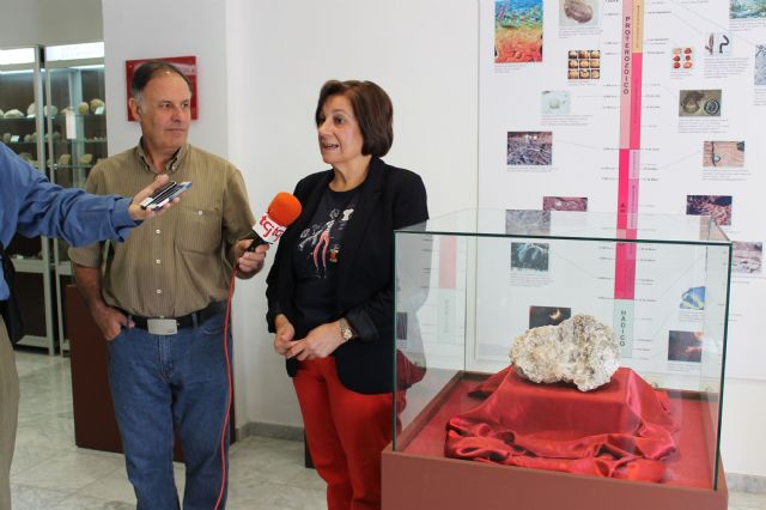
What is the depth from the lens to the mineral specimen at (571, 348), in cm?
162.0
